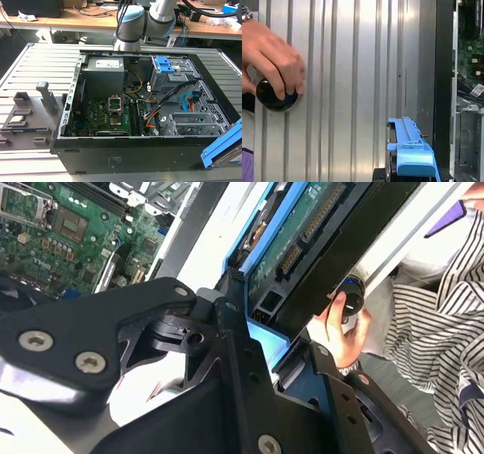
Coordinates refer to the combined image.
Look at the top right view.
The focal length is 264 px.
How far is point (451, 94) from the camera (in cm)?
29.8
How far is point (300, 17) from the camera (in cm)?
47.3
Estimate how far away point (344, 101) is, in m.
0.469
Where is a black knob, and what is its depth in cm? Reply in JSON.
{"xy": [275, 97], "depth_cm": 41.5}
